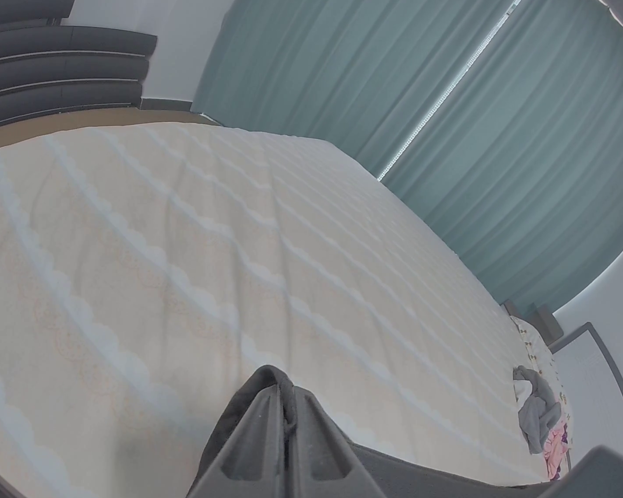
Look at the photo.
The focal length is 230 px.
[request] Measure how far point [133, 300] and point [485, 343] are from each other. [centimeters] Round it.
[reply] Roughly 75 centimeters.
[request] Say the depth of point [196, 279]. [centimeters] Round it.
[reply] Roughly 18 centimeters.
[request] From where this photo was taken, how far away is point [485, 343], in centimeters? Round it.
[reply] Roughly 51 centimeters.
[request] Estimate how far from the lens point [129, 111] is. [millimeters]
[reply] Roughly 1211 millimeters.
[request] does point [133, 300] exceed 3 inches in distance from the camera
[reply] Yes.
